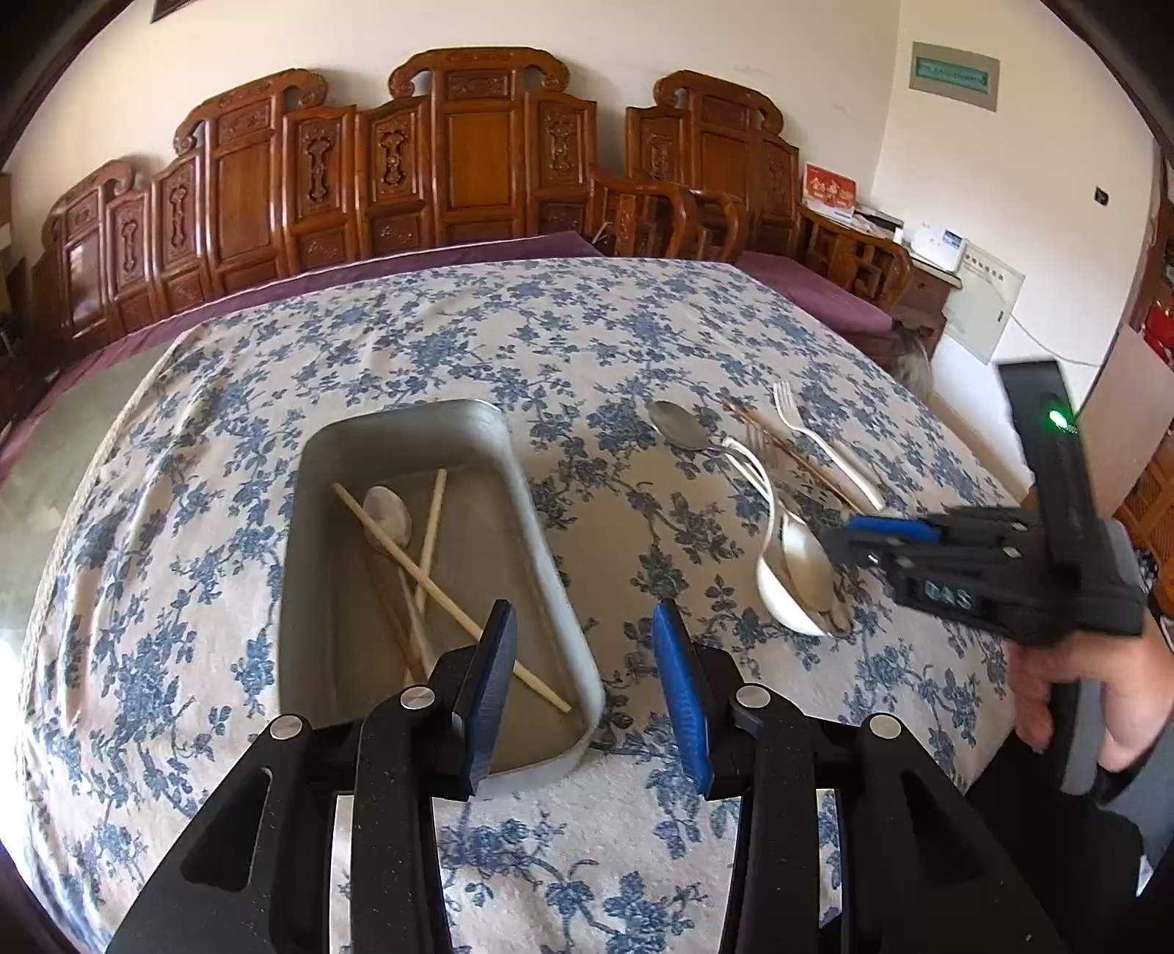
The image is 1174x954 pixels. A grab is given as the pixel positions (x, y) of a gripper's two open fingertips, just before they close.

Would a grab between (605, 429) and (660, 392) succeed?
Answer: No

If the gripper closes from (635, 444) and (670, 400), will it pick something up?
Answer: Yes

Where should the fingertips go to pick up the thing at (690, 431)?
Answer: [[649, 452], [690, 407]]

